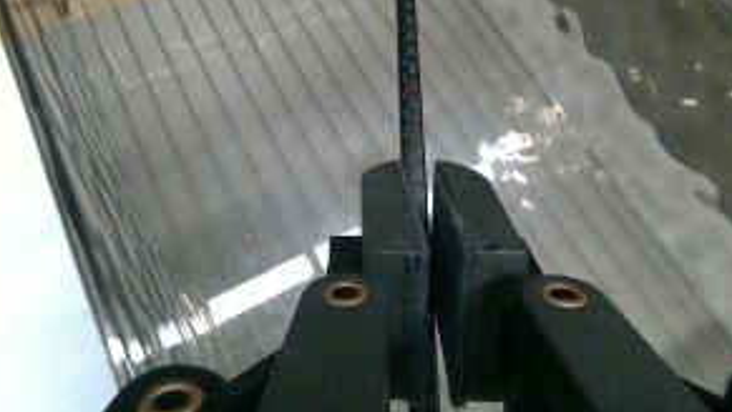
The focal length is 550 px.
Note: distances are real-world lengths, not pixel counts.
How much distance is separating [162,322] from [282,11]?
0.12m

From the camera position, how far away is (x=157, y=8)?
0.21 meters

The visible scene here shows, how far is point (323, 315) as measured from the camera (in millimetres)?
67

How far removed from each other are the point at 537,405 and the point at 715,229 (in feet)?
0.49

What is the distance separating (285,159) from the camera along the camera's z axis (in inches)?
7.35

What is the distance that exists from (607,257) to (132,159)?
162mm

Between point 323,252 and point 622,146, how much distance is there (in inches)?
4.33

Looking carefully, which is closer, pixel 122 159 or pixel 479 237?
pixel 479 237

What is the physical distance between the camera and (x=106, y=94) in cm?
19.3

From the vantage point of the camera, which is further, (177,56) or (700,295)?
(177,56)

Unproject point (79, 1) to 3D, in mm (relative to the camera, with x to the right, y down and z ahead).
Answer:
(-112, -80, 207)

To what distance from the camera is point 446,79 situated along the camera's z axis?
203 mm

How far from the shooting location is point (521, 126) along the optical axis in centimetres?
19.7

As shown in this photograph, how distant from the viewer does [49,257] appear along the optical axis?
0.563ft

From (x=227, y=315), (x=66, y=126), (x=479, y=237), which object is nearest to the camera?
(x=479, y=237)

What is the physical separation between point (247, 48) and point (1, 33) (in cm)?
10.1

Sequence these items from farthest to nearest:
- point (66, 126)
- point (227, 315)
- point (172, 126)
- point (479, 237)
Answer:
point (172, 126) > point (227, 315) > point (66, 126) > point (479, 237)

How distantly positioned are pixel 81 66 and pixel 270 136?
76mm

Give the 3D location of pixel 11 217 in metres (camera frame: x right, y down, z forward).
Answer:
(-0.115, 0.004, 0.176)

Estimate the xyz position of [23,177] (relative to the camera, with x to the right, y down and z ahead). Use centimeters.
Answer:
(-11.4, -1.0, 18.1)

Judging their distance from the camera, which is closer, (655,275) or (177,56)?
(655,275)

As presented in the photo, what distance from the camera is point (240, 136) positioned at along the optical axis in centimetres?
18.9

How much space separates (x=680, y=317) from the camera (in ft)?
0.57
